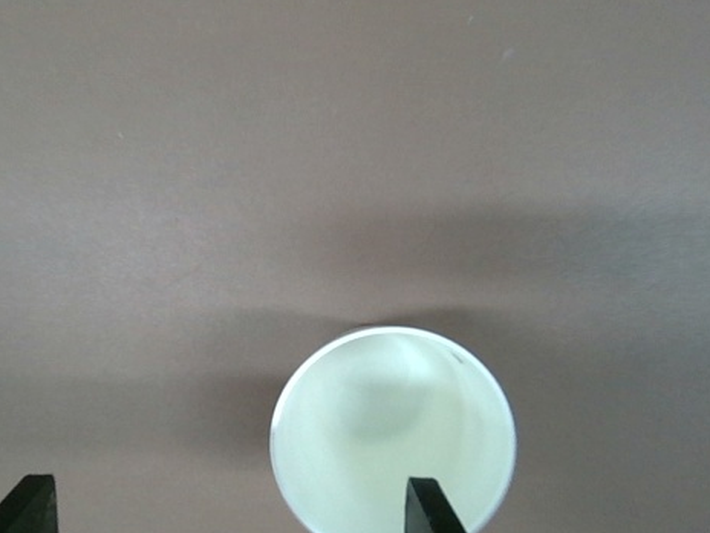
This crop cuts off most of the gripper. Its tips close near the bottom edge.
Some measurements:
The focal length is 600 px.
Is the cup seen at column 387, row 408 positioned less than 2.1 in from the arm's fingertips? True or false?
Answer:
False
